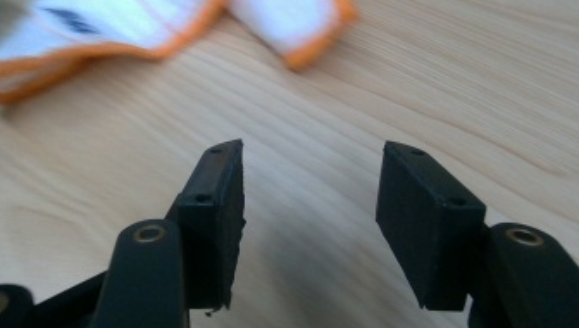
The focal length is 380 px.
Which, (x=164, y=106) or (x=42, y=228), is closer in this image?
(x=42, y=228)

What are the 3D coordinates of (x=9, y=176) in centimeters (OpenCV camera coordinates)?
(-10.4, 0.5, 13.4)

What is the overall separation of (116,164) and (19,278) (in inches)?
1.85

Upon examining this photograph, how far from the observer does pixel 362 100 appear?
153 millimetres

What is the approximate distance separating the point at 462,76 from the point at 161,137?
0.416 feet

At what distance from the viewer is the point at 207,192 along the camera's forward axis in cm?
7.4

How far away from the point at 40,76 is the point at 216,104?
0.074m

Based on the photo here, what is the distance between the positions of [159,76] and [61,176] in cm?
5.6

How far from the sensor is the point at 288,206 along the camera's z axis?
129 millimetres

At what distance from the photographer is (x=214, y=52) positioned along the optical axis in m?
0.166

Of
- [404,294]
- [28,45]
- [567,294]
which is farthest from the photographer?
[28,45]

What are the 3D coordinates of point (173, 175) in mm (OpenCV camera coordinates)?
(-42, 4, 135)

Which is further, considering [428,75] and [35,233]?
[428,75]

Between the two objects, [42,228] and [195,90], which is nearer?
[42,228]

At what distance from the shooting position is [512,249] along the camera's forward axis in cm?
6.5

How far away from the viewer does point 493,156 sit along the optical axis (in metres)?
0.140

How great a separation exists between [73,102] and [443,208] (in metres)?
0.147

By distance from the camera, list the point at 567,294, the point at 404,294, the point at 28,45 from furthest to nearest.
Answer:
1. the point at 28,45
2. the point at 404,294
3. the point at 567,294

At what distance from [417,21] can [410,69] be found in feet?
0.105

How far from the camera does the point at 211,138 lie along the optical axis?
0.143m

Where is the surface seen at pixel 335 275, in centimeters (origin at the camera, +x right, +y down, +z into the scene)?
(1.4, 3.5, 11.8)

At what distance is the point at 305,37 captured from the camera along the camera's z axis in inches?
5.83

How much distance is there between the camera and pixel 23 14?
17.9 cm
